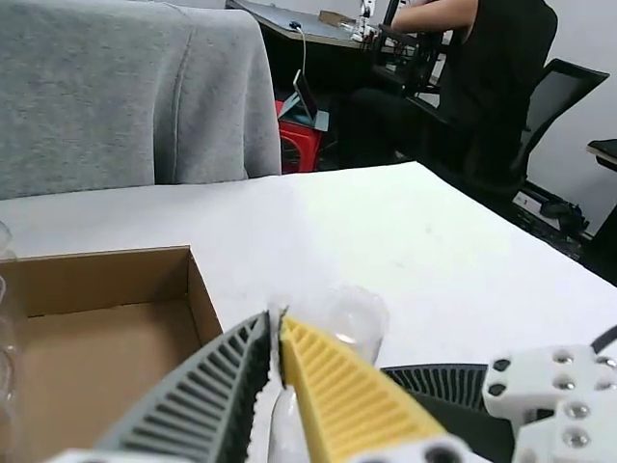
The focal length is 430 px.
What depth would a depth sensor at the camera report for point (217,228)? I need it in m.

0.453 meters.

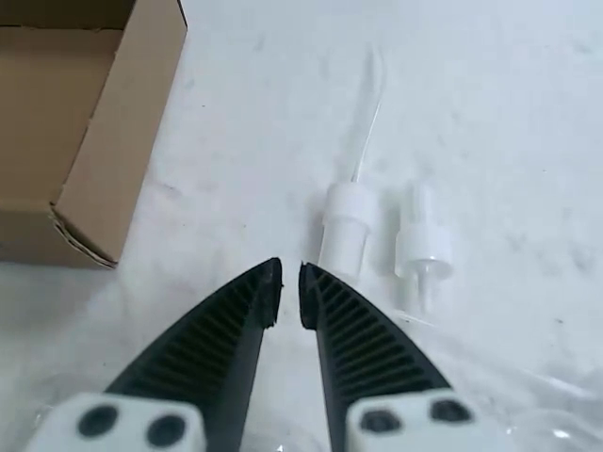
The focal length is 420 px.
What depth would a depth sensor at the camera report for point (522,325)? I need it in m.

0.179 meters.

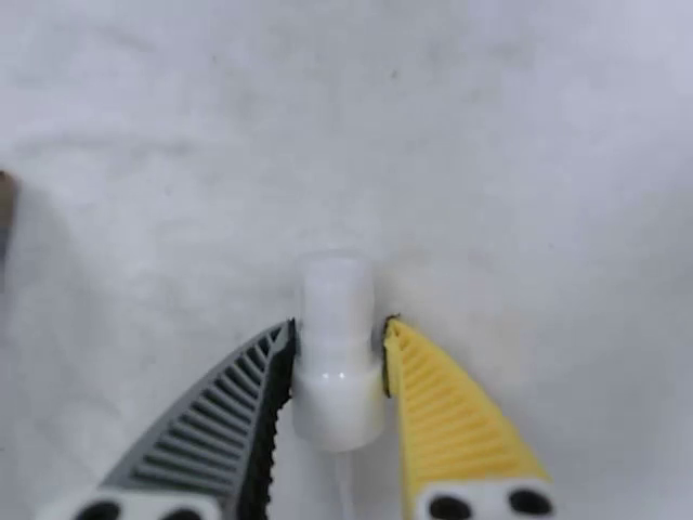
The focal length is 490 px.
What depth would a depth sensor at the camera report for point (130,26)? I need it in m.

0.128 meters.

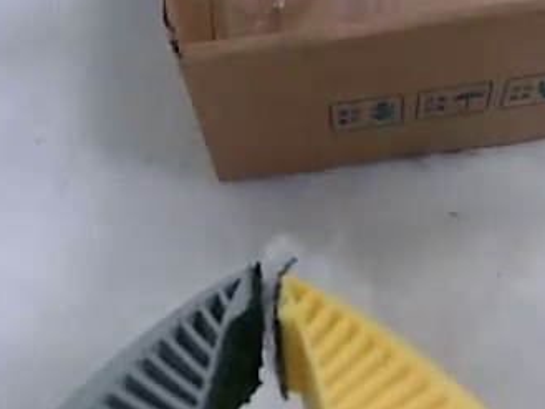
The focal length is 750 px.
What depth would a depth sensor at the camera report for point (390,4)? I need it in m.

0.253 meters.

